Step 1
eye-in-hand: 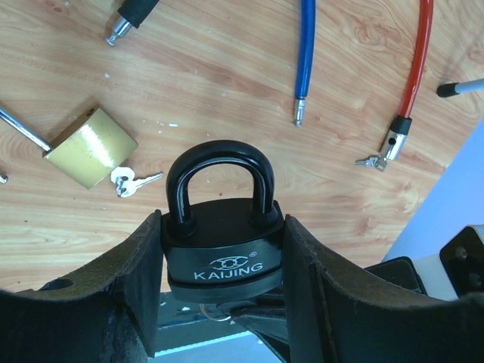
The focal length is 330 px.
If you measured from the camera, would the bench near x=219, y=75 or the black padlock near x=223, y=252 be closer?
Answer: the black padlock
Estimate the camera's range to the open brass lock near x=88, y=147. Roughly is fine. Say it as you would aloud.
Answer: twenty-five centimetres
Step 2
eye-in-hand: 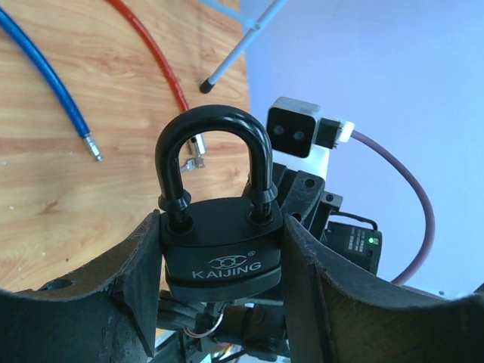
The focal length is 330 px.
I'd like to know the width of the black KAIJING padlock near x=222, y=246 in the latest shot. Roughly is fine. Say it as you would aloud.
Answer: five centimetres
